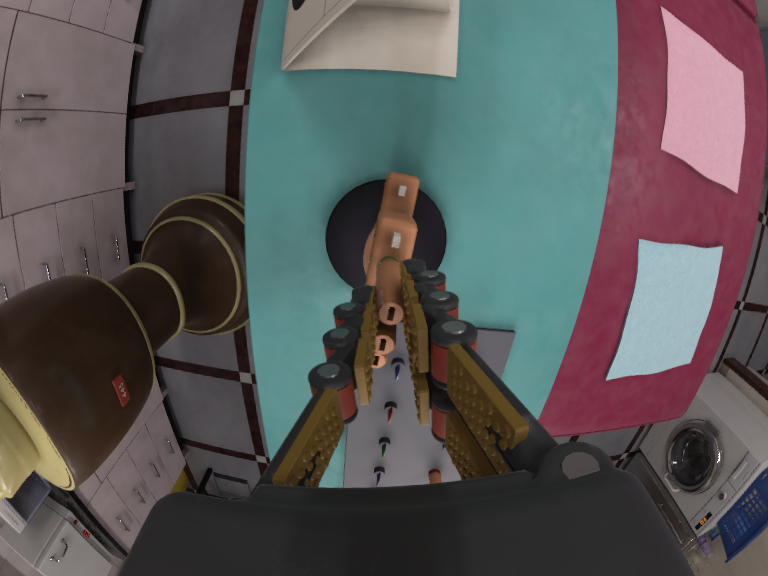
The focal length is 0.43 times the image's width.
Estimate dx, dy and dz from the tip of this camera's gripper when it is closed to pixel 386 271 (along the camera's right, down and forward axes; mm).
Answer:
(-2, -23, 33)

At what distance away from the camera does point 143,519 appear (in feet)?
3.410

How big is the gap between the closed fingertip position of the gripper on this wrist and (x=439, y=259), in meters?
0.216

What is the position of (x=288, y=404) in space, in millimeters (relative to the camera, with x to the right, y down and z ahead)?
(-143, 175, 466)

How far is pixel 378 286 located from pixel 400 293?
19mm

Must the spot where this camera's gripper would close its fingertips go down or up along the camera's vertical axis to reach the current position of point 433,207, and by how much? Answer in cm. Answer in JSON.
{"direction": "up", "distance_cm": 10.0}

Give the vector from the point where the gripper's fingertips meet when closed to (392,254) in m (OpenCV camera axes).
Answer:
(0.003, -0.037, 0.066)

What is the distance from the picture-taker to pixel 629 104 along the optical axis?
1.277 ft

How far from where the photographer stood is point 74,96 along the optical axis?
0.615m

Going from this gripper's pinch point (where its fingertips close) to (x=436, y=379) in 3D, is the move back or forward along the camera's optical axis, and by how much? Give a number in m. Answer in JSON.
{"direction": "back", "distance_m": 0.064}

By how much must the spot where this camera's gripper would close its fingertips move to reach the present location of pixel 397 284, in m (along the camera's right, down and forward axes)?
(0.004, -0.015, 0.016)

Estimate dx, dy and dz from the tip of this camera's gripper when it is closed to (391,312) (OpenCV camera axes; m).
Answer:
(0.001, 0.000, 0.007)

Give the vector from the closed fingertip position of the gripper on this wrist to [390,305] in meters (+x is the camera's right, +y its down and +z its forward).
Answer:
(0.000, -0.004, -0.004)

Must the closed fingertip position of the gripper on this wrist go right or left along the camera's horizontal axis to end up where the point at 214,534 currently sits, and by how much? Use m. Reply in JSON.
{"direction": "left", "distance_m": 0.029}

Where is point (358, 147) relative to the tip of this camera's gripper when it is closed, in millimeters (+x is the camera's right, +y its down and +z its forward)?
(-31, -166, 172)

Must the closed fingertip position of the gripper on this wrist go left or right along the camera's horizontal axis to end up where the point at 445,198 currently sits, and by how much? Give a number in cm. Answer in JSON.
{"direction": "right", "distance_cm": 6.6}

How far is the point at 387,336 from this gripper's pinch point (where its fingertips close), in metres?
0.016

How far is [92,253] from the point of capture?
87.9 centimetres

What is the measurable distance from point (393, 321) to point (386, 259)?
6.9cm

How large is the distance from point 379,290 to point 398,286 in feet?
0.035
